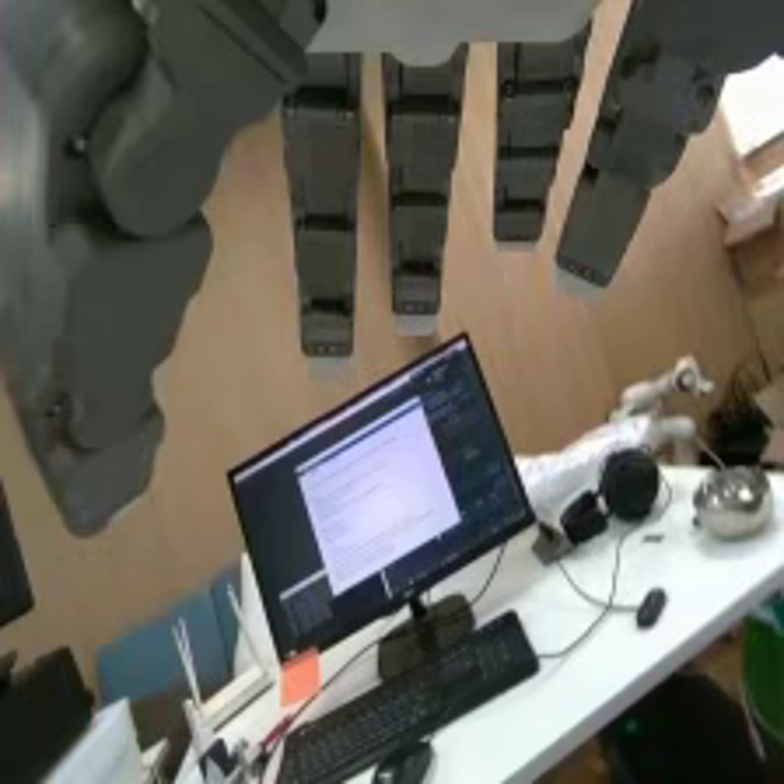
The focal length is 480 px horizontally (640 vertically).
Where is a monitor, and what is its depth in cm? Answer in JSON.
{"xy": [411, 481], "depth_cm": 95.3}
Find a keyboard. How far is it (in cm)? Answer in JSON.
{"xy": [337, 747], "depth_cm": 75.2}
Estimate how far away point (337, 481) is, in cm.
95.4
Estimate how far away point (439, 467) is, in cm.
95.7
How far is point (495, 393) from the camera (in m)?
2.525
